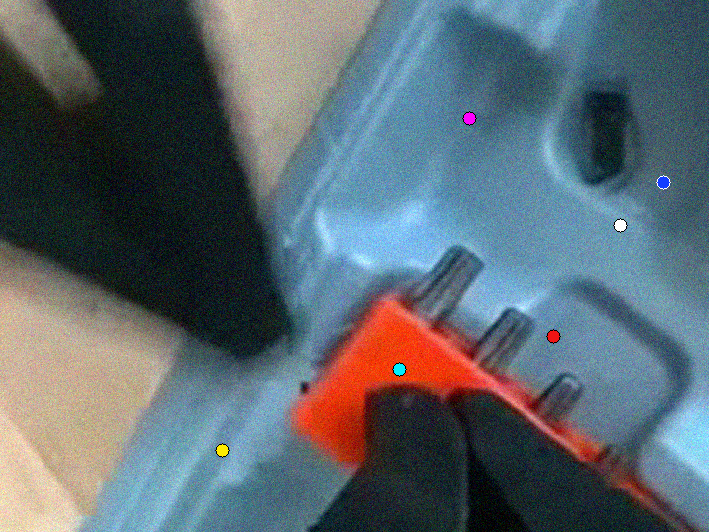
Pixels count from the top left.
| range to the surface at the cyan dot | 11.4 cm |
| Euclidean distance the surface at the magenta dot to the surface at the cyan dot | 2.8 cm |
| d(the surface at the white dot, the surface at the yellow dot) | 5.3 cm |
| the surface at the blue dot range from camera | 10.7 cm |
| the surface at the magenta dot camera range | 11.7 cm |
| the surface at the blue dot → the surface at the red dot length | 1.9 cm |
